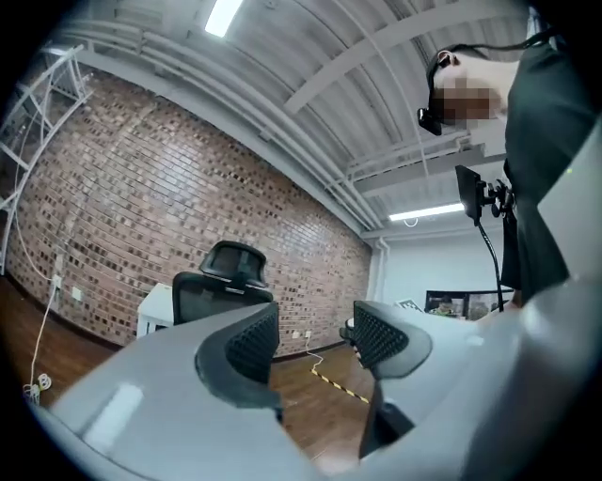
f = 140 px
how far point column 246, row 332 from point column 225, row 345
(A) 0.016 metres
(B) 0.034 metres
(A) 0.016 metres
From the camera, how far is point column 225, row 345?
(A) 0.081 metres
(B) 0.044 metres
(B) 0.044 metres
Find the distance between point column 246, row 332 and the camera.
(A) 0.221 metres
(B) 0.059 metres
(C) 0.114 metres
(B) 0.059 metres
